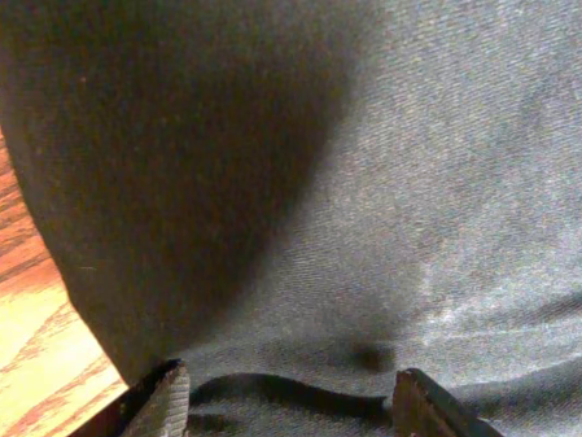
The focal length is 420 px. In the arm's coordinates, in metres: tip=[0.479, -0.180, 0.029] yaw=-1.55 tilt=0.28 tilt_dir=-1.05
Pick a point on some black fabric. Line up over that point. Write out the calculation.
Black fabric: at (358, 188)
Going straight down, the gripper lands at: (272, 336)
Error right in the image ≈ 0.019 m
Error up in the image ≈ 0.042 m
Image right, in the arm's axes = (cos(yaw), sin(yaw)) = (cos(-1.55), sin(-1.55)) = (0.021, -1.000)
Image up, in the arm's axes = (-sin(yaw), cos(yaw)) = (1.000, 0.021)
Move = error right × image right + error up × image up = 0.019 × (0.021, -1.000) + 0.042 × (1.000, 0.021) = (0.042, -0.018) m
Target = tip + move = (0.479, -0.180) + (0.042, -0.018) = (0.521, -0.198) m
Distance to move = √(0.042² + (-0.018)²) = 0.046 m
Lined up before moving (within 0.02 m)? 0.046 ≥ 0.02, so no
